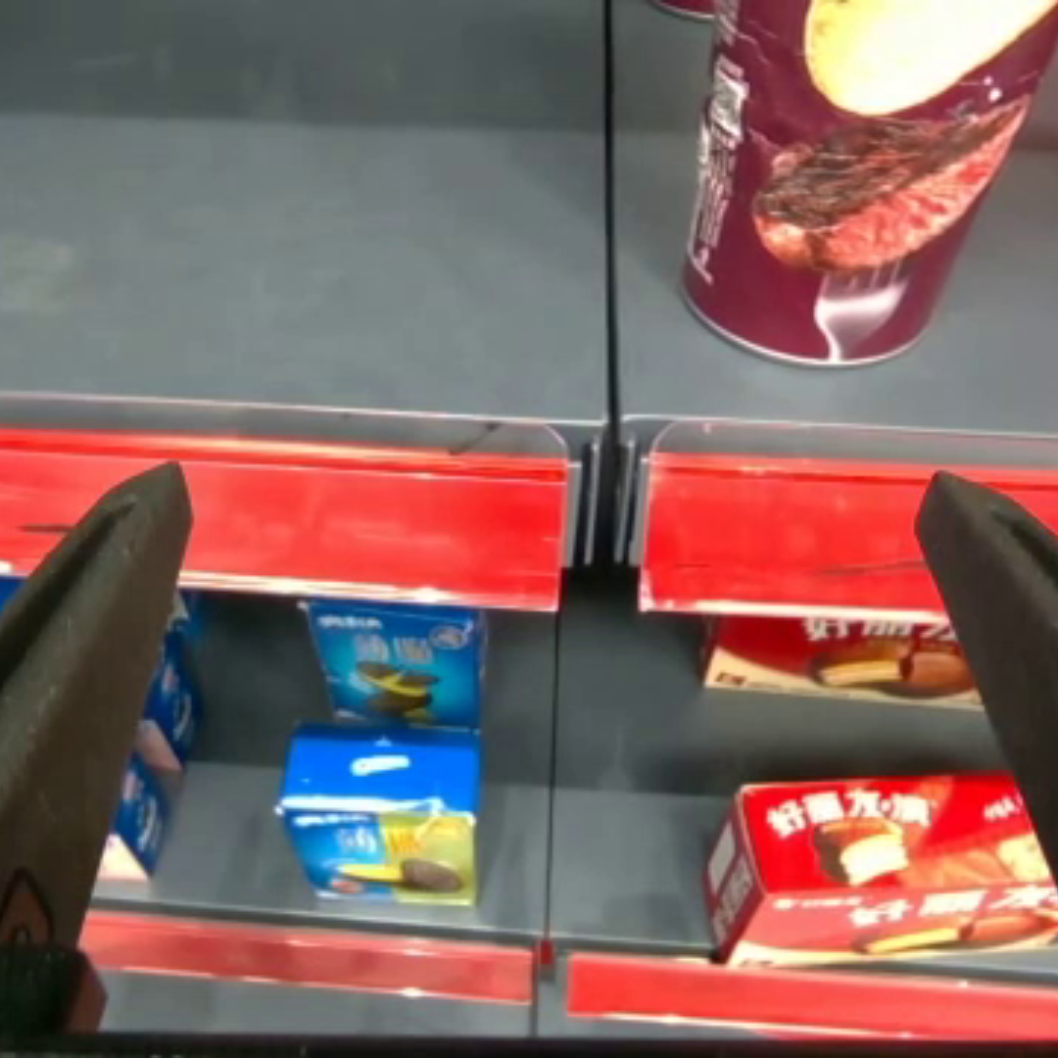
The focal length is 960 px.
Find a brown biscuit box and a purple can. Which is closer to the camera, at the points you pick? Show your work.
Brown biscuit box: pixel (821, 656), depth ≈ 61.2 cm
Purple can: pixel (871, 89), depth ≈ 18.6 cm
Comparison: 18.6 < 61.2
Closer to the camera: purple can
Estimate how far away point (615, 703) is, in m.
0.636
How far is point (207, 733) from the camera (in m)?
0.618
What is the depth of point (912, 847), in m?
0.469
